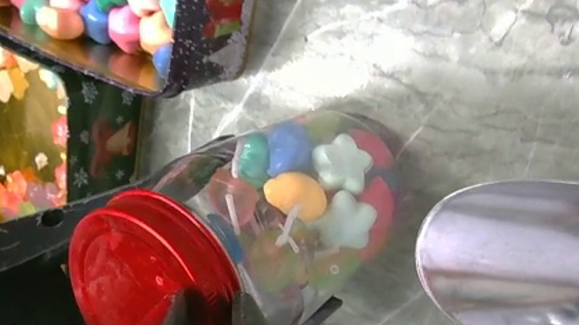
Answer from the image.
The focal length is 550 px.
pointing line of jaws within 10 millimetres of the jar at (279,209)
=> No
Which direction and how far sideways to align the fingertips with the metal spoon at (540,264) in millimeters? Just the number. Positive means left.
=> -98
How far must you still advance to be level with the jar at (279,209) in millimeters? Just the number.
=> 40
How far must the end effector move forward until its tips are level with the red lid at (138,251) in millimeters? Just the number.
=> 17
sideways move needed to align with the red lid at (138,251) in millimeters? Just the number. Use signs: + is left.
=> 21
